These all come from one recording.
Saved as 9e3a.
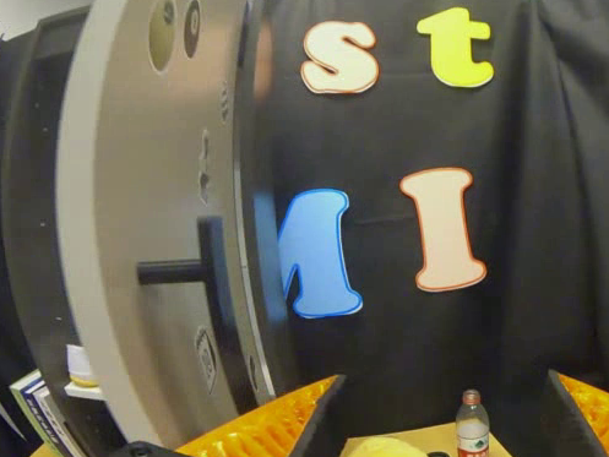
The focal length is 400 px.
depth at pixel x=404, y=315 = 87.0 cm.
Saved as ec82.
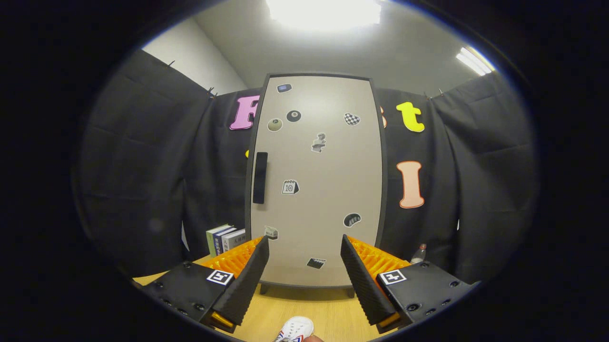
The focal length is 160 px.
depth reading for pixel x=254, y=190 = 39.6 cm.
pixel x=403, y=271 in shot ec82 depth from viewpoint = 6.5 cm.
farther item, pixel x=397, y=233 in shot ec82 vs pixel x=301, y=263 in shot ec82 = Pixel x=397, y=233 in shot ec82.
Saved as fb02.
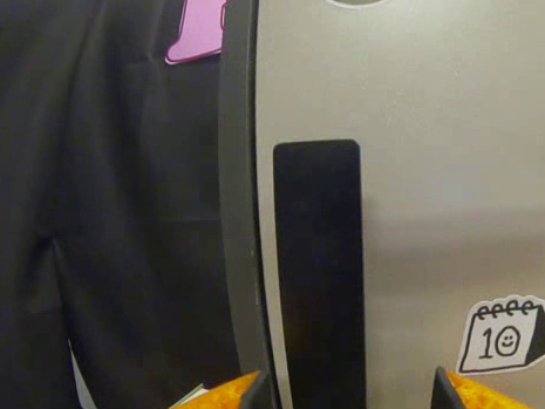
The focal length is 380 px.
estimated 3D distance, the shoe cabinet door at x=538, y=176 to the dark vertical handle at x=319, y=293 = 11.0 cm.
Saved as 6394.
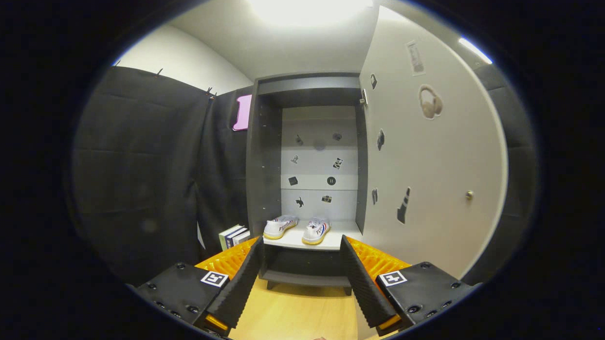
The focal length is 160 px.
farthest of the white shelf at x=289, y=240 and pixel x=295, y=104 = Pixel x=295, y=104.
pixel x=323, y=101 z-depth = 64.0 cm.
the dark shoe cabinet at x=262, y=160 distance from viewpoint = 53.2 cm.
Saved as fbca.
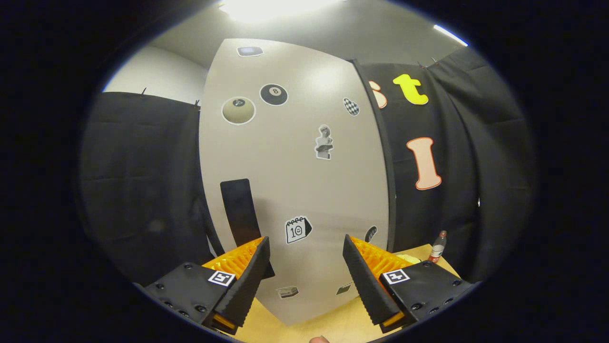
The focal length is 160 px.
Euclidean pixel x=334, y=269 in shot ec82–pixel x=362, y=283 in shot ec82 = 38.1 cm.
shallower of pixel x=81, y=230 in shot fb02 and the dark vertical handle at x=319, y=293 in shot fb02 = The dark vertical handle at x=319, y=293 in shot fb02.
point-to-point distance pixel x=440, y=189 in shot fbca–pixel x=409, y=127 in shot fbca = 42.6 cm.
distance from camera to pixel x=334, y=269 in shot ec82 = 38.1 cm.
